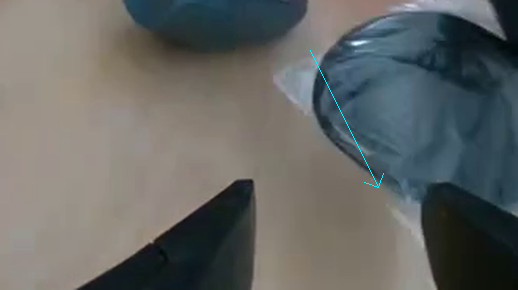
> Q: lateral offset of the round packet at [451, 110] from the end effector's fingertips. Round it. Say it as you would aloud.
Four centimetres to the right
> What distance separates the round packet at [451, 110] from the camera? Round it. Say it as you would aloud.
Seventeen centimetres
